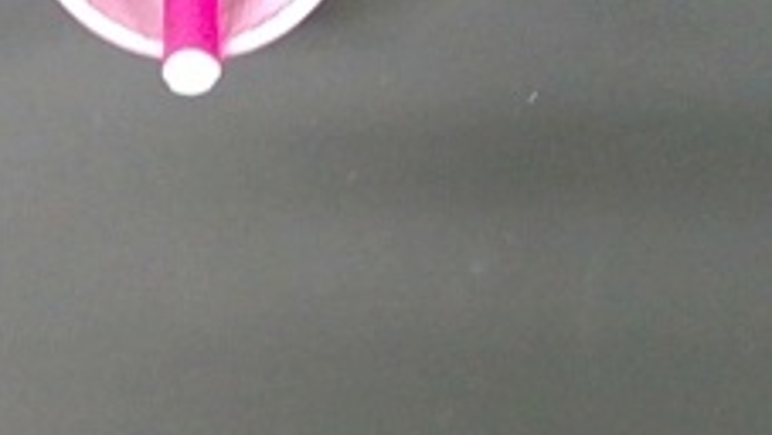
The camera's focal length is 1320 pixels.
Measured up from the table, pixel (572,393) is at 0.0 cm.
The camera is 44.1 cm above the table.
